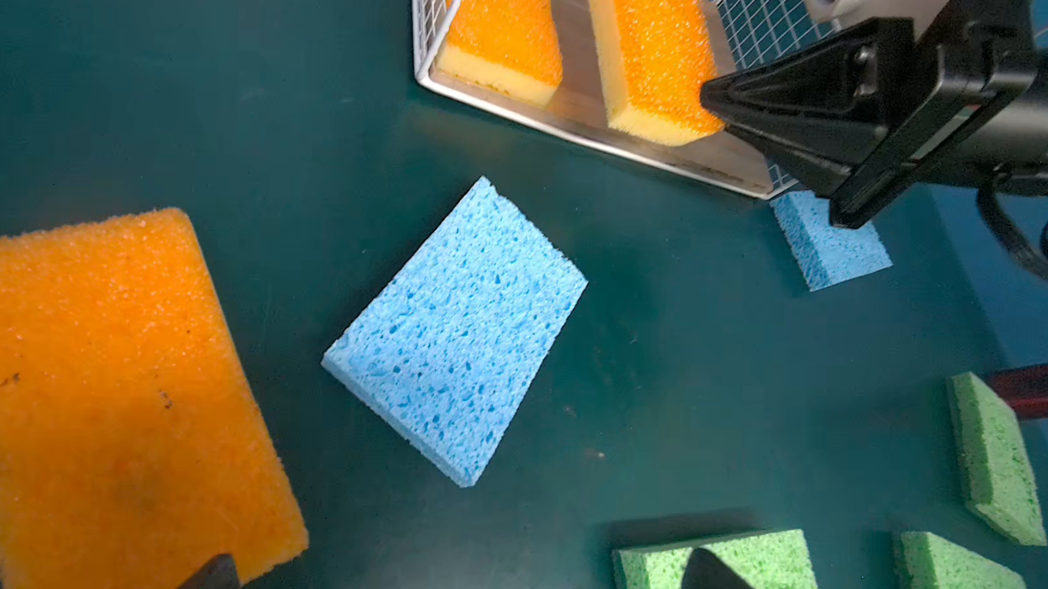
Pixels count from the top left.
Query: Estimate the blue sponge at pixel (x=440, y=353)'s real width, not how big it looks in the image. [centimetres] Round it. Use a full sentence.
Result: A grasp on the blue sponge at pixel (x=440, y=353) requires a jaw opening of about 7 cm.
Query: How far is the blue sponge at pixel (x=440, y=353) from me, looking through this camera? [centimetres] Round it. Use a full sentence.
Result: From the viewpoint of this photo, the blue sponge at pixel (x=440, y=353) is 18 cm away.
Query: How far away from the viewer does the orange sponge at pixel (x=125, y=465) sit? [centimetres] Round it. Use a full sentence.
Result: In this image, the depth of the orange sponge at pixel (x=125, y=465) is roughly 13 cm.
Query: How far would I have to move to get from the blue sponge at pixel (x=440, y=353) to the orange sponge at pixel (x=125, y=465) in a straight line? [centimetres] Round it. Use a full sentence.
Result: A string stretched from the blue sponge at pixel (x=440, y=353) to the orange sponge at pixel (x=125, y=465) would measure 11 cm.
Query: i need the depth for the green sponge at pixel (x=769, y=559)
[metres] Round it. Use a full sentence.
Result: The green sponge at pixel (x=769, y=559) has a depth from the camera of 0.22 m.
